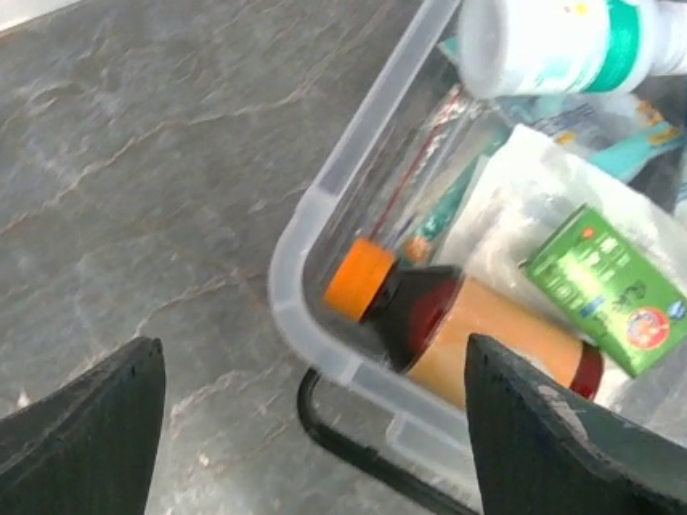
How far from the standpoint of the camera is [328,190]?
0.600ft

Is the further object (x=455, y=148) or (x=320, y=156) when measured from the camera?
(x=320, y=156)

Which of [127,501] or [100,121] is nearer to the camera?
[127,501]

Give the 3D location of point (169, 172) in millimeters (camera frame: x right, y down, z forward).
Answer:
(-76, -37, 298)

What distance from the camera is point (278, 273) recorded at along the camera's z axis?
0.180 metres

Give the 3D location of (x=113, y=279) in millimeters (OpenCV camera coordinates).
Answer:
(-99, 10, 293)

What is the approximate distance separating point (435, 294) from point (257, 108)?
0.394 ft

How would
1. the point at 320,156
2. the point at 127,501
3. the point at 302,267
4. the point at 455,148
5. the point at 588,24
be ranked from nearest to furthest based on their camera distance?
the point at 127,501, the point at 302,267, the point at 588,24, the point at 455,148, the point at 320,156

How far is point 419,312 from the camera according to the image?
0.808 feet

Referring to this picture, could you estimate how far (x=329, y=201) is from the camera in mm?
181

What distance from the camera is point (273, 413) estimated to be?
0.968 ft

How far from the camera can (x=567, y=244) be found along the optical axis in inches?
9.80

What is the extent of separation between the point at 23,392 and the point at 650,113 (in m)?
0.289

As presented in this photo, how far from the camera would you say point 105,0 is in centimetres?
30.1

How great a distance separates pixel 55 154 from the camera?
29.5 centimetres

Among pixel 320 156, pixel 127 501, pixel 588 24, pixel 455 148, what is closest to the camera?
pixel 127 501

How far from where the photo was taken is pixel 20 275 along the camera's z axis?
289mm

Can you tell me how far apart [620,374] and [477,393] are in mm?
157

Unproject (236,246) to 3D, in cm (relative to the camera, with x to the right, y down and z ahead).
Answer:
(-4.6, -0.5, 29.9)

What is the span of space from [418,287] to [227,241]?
92 millimetres

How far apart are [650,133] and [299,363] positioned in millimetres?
175

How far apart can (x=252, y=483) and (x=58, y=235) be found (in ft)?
0.441

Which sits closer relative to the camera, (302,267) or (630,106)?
(302,267)
